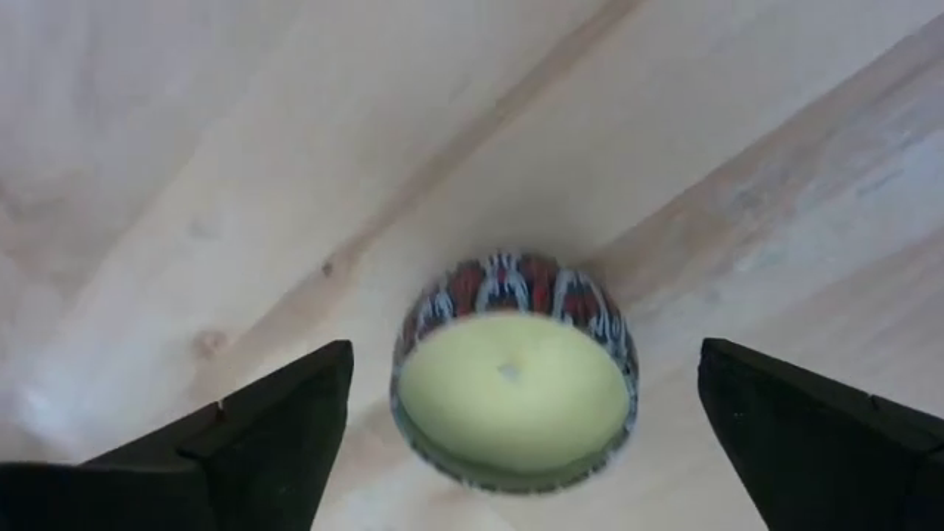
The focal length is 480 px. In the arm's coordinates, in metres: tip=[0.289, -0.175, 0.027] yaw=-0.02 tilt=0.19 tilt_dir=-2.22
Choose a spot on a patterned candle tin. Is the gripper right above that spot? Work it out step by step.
Patterned candle tin: at (509, 280)
Spot straight below the gripper: (524, 279)
Error right in the image ≈ -0.003 m
Error up in the image ≈ 0.012 m
Image right, in the arm's axes = (cos(yaw), sin(yaw)) = (cos(-0.02), sin(-0.02)) = (1.000, -0.020)
Image up, in the arm's axes = (-sin(yaw), cos(yaw)) = (0.020, 1.000)
Move = error right × image right + error up × image up = -0.003 × (1.000, -0.020) + 0.012 × (0.020, 1.000) = (-0.003, 0.012) m
Goal = tip + move = (0.289, -0.175) + (-0.003, 0.012) = (0.286, -0.163) m
Length of the move = √((-0.003)² + 0.012²) = 0.012 m
Lined up (within 0.02 m)? 0.012 < 0.02, so yes
